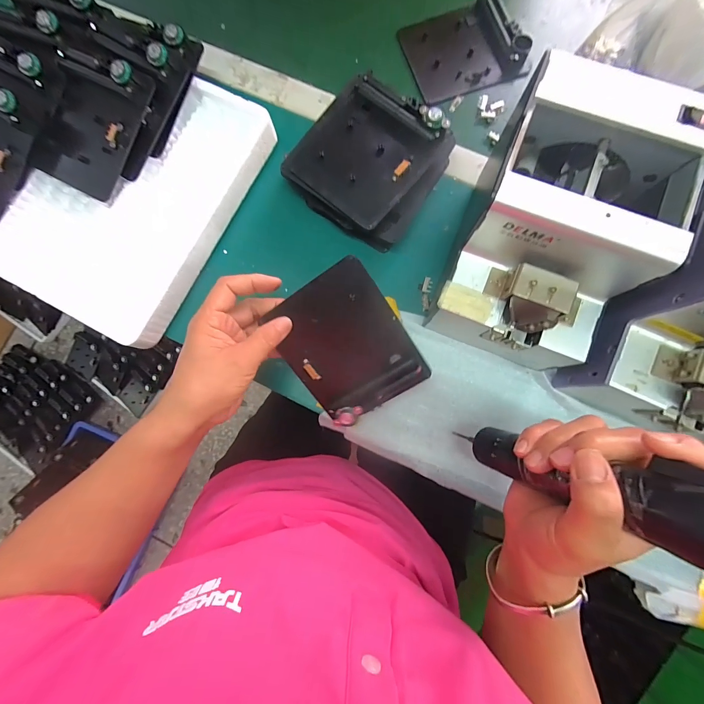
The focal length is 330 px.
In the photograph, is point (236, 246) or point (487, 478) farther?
point (236, 246)

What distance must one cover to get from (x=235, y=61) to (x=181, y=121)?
112 mm

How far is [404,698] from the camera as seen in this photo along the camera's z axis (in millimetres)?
179

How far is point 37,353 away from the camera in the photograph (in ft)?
3.580

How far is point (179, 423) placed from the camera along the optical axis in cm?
25.9

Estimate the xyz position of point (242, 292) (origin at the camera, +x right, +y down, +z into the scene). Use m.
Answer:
(-0.095, -0.051, 0.285)

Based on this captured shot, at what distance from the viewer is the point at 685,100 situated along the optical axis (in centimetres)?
21.5

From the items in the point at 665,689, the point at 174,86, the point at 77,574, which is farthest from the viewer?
the point at 665,689

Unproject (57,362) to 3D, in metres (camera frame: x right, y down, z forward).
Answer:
(-0.975, 0.036, 1.087)

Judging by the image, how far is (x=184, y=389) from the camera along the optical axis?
0.258 meters

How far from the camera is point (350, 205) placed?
319 millimetres

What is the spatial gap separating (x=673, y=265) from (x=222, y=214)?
0.377 m

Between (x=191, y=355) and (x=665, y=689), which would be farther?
(x=665, y=689)

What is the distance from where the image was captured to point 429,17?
1.311 feet

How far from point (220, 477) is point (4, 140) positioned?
1.464 ft

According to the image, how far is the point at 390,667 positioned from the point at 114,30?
59.0 cm

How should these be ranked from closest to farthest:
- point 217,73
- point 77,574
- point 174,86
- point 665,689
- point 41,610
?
point 41,610, point 77,574, point 174,86, point 217,73, point 665,689

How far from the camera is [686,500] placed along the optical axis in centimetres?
15.9

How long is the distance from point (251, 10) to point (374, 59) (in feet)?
0.575

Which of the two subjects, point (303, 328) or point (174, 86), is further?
point (174, 86)

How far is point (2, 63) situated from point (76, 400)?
3.247 feet

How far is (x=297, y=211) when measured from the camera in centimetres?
36.7

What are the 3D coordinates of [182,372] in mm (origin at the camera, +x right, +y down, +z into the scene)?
(-135, 17, 262)
